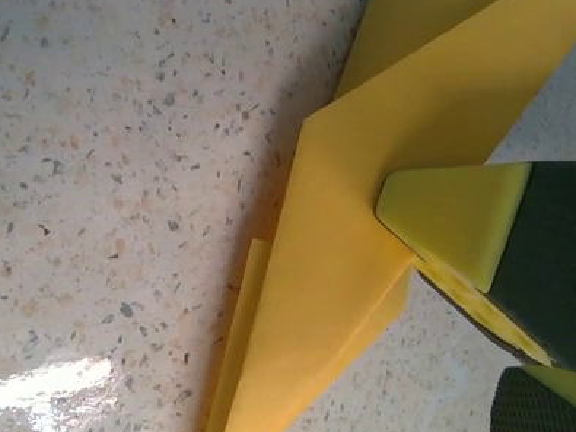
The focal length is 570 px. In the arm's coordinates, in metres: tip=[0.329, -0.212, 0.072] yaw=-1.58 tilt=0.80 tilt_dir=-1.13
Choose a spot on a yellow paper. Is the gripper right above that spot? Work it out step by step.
Yellow paper: pixel (452, 54)
Going straight down, the gripper lands at: (48, 292)
Gap right in the image ~ 0.115 m
Gap up in the image ~ 0.060 m
Image right, in the arm's axes = (cos(yaw), sin(yaw)) = (cos(-1.58), sin(-1.58)) = (-0.009, -1.000)
Image up, in the arm's axes = (-sin(yaw), cos(yaw)) = (1.000, -0.009)
Move = gap right * image right + gap up * image up = 0.115 * (-0.009, -1.000) + 0.060 * (1.000, -0.009) = (0.059, -0.116) m
Target = tip + move = (0.329, -0.212) + (0.059, -0.116) = (0.388, -0.328) m
Length of the move = sqrt(0.059**2 + (-0.116)**2) = 0.130 m
Lined up (within 0.02 m)? 0.130 >= 0.02, so no
